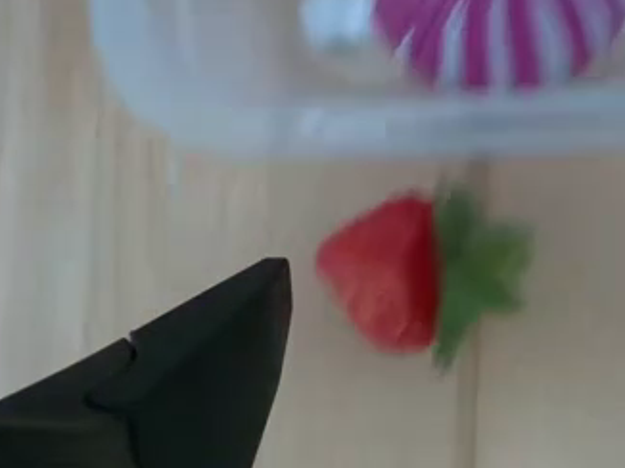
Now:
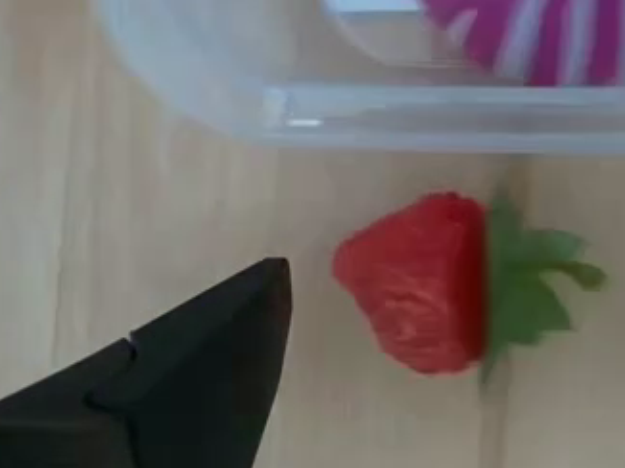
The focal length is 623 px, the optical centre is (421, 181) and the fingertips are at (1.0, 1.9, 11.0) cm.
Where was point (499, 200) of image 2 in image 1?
[455, 198]
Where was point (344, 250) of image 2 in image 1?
[323, 249]
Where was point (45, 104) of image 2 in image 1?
[75, 125]
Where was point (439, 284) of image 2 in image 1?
[401, 274]
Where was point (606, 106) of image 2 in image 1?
[543, 110]
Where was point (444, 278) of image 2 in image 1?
[404, 269]
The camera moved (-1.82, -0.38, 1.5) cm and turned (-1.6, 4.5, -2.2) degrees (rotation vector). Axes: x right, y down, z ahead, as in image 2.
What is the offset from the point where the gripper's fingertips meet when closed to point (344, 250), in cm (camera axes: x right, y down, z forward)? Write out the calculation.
Same point in image 1: (323, 249)
Lens distortion: small
Without the rotation = (323, 249) rotated by (1.6, -4.5, 2.2) degrees = (270, 228)
Disparity in x = 270 - 344 = -74 px
Pixels from centre = 270 - 421 = -151 px
Depth = (focal length * move right - pixels from centre * move ahead) / disparity = (623 * (-1.82) - (-151) * 1.5) / (-74) = (-1133.86 - (-226.5)) / (-74) = -907.36 / (-74) = 12.3 cm
Right of the camera = (x - centre x) * depth / focal length = (344 - 421) * 12.3 / 623 = -1.5 cm
Down from the camera = (y - centre y) * depth / focal length = (250 - 181) * 12.3 / 623 = 1.4 cm
Offset = (right, down, depth) - fingertips = (-1.5, 1.4, 12.3) - (1.0, 1.9, 11.0) = (-2.5, -0.5, 1.3) cm
Between the fingers? maybe
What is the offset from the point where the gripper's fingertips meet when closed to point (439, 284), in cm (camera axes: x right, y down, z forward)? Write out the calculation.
Same point in image 1: (401, 274)
Lens distortion: small
Without the rotation = (401, 274) rotated by (1.6, -4.5, 2.2) degrees = (349, 255)
Disparity in x = 349 - 439 = -90 px
Pixels from centre = 349 - 421 = -72 px
Depth = (focal length * move right - pixels from centre * move ahead) / disparity = (623 * (-1.82) - (-72) * 1.5) / (-90) = (-1133.86 - (-108)) / (-90) = -1025.86 / (-90) = 11.4 cm
Right of the camera = (x - centre x) * depth / focal length = (439 - 421) * 11.4 / 623 = 0.3 cm
Down from the camera = (y - centre y) * depth / focal length = (284 - 181) * 11.4 / 623 = 1.9 cm
Offset = (right, down, depth) - fingertips = (0.3, 1.9, 11.4) - (1.0, 1.9, 11.0) = (-0.7, 0.0, 0.4) cm
Between the fingers? yes
